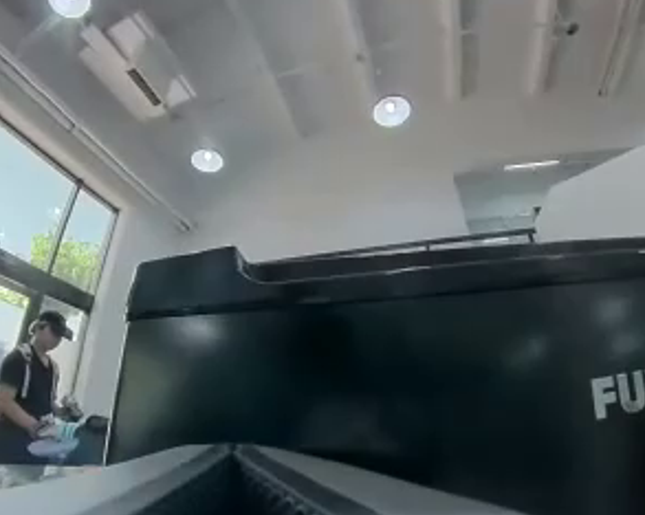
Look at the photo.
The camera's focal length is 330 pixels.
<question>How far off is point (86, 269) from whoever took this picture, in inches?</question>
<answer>roughly 168.3 inches</answer>
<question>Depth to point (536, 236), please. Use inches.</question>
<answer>roughly 164.7 inches</answer>
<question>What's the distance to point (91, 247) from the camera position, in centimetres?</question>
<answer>roughly 440.0 centimetres</answer>
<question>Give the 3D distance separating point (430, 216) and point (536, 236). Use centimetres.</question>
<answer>roughly 142.4 centimetres</answer>
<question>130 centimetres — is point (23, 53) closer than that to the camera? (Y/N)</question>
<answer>N</answer>
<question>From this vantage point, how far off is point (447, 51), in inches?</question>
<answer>roughly 172.5 inches</answer>
